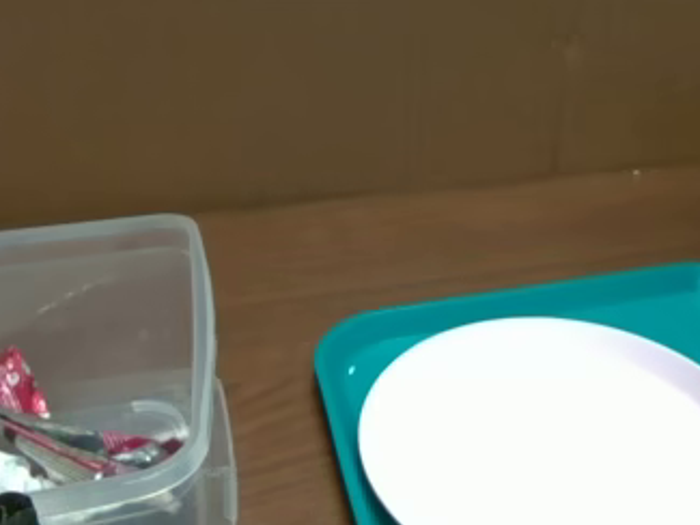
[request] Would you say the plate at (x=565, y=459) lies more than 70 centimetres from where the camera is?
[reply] no
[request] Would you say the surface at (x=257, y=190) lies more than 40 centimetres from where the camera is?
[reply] yes
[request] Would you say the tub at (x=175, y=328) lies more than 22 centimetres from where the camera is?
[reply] yes
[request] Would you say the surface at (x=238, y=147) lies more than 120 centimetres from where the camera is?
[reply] no
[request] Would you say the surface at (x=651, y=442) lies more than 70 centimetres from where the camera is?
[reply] no
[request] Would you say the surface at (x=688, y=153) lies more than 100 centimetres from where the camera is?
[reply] no
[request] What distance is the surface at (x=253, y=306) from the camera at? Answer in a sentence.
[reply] The surface at (x=253, y=306) sits about 47.1 centimetres away.
